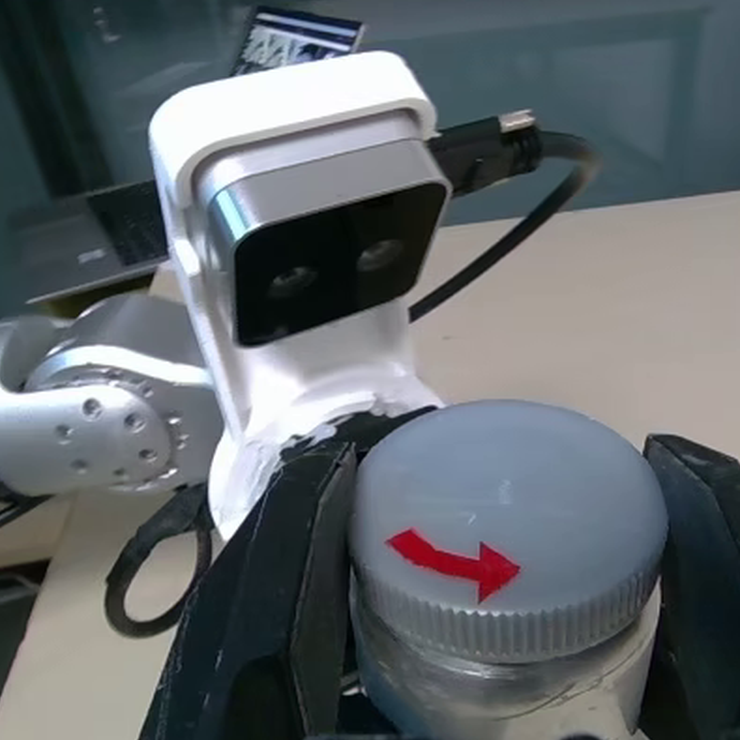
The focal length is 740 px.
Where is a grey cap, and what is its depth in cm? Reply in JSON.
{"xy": [510, 529], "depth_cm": 11.3}
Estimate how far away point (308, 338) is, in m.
0.19
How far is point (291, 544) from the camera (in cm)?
9.5
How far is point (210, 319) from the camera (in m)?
0.18
